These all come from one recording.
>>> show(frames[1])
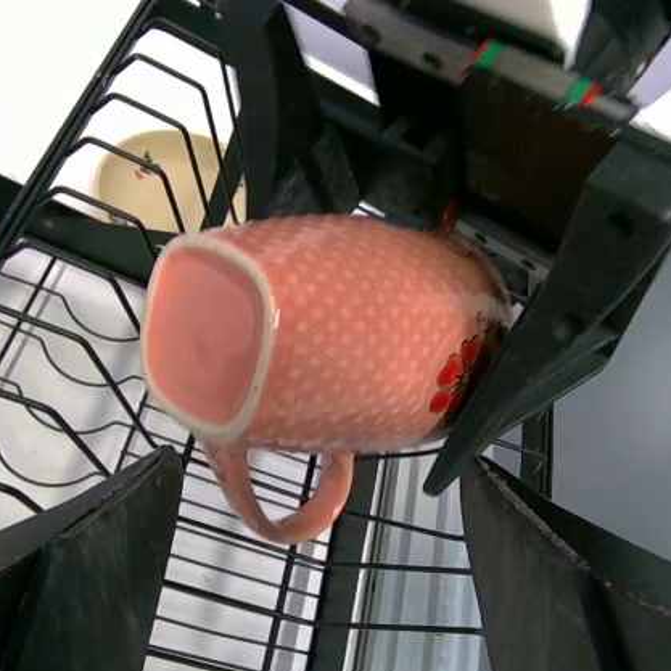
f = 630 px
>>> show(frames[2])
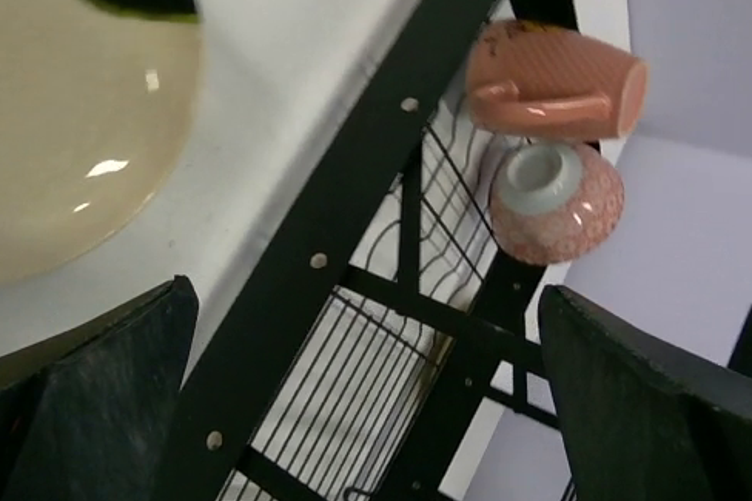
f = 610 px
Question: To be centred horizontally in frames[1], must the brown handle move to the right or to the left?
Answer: right

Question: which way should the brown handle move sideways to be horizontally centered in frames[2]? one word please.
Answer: left

